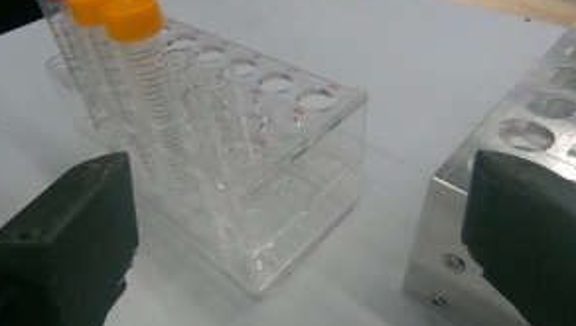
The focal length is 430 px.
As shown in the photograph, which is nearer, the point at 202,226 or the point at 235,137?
the point at 235,137

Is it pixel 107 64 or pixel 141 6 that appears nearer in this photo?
pixel 141 6

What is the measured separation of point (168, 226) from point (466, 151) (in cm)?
15.6

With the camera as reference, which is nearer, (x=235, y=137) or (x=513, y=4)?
(x=235, y=137)

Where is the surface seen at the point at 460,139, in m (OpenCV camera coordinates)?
(0.107, -0.015, 0.273)

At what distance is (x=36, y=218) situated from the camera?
6.9cm

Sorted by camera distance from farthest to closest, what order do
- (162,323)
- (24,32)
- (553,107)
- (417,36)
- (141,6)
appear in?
1. (24,32)
2. (417,36)
3. (162,323)
4. (553,107)
5. (141,6)

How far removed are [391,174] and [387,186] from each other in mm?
10

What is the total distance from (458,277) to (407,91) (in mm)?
176

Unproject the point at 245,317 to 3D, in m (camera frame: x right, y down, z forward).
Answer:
(-0.019, 0.070, 0.192)

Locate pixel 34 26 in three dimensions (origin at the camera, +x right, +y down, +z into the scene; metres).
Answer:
(-0.264, -0.142, 0.439)

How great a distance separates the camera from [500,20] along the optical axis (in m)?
0.383

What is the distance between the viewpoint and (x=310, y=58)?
0.356 m

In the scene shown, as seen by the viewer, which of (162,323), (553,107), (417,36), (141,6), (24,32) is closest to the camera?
(141,6)

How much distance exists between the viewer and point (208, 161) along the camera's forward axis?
168 mm

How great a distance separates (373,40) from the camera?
371mm

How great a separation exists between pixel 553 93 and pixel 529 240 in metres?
0.123

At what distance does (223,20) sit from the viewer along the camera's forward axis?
41.7cm

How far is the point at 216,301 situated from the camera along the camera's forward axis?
0.198 meters

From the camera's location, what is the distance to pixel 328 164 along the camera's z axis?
0.689 feet

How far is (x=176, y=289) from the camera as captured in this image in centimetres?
20.4

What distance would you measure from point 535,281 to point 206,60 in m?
0.188

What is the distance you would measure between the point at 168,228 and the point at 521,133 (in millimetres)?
174
